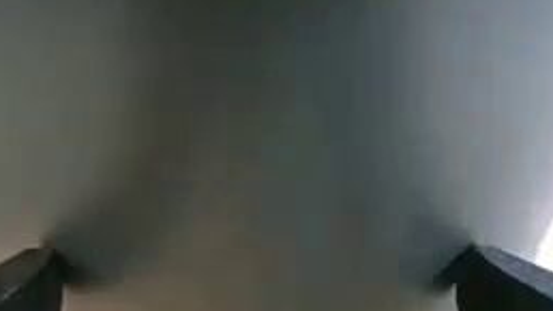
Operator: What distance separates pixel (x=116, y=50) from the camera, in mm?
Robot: About 73 millimeters.
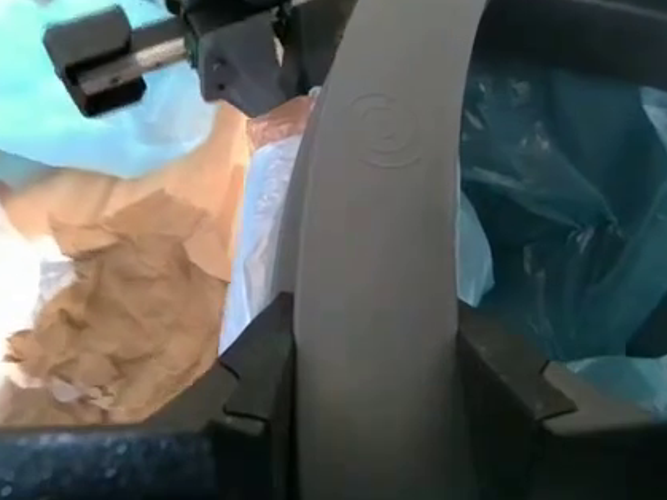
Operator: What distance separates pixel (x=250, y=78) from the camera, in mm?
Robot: About 246 millimeters.
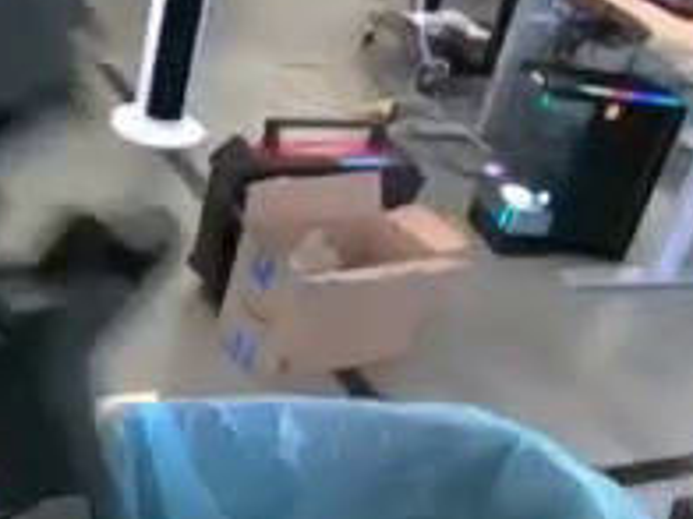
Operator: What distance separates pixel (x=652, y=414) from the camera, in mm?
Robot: About 2798 millimeters.
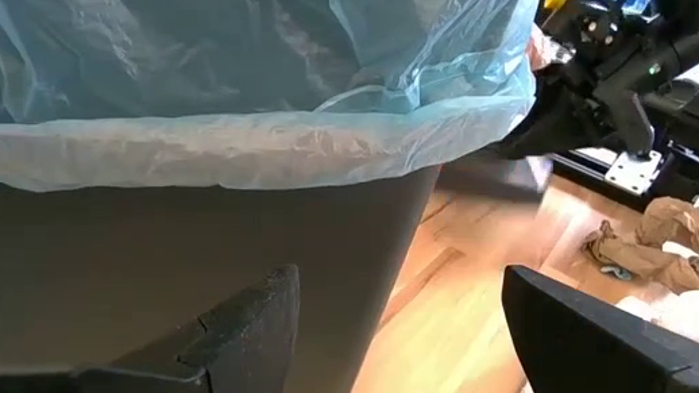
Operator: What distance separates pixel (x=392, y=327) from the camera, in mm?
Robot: About 352 millimeters.
